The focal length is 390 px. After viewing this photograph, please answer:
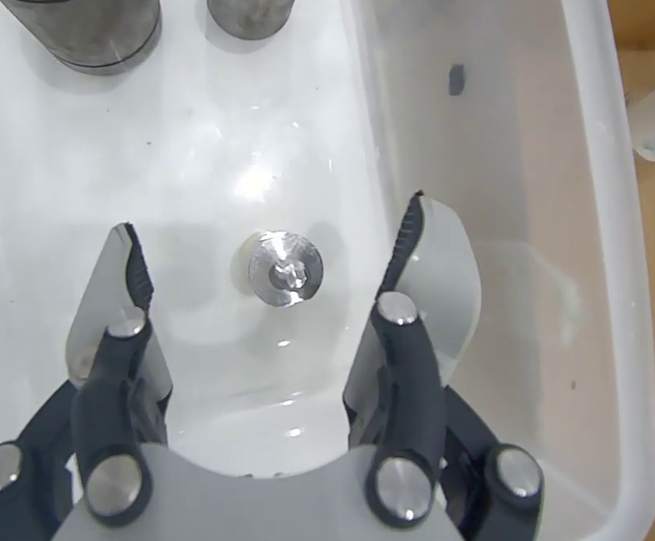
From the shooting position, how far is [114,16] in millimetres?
108

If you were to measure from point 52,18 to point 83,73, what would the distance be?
50 millimetres

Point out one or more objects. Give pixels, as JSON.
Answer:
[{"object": "small bolt", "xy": [284, 273]}]

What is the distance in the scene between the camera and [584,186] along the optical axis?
3.78 inches

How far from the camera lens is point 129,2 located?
10.8 cm

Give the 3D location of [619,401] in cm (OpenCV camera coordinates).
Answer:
(7.1, 3.2, 10.3)

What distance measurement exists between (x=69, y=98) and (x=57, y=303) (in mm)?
87

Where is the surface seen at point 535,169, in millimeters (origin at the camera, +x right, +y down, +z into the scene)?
(56, -27, 108)

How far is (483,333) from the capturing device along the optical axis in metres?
0.15

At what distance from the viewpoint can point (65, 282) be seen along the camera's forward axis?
15.1cm

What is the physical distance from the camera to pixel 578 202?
99 millimetres

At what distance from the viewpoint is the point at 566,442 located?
122 millimetres

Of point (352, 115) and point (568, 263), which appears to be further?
point (352, 115)

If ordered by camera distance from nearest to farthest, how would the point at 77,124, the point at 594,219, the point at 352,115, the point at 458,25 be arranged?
the point at 594,219
the point at 458,25
the point at 77,124
the point at 352,115

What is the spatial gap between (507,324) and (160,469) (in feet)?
0.37

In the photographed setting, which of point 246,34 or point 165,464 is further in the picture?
point 246,34

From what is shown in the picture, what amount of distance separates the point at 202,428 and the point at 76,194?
0.12 meters

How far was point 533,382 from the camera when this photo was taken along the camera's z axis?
12.9cm
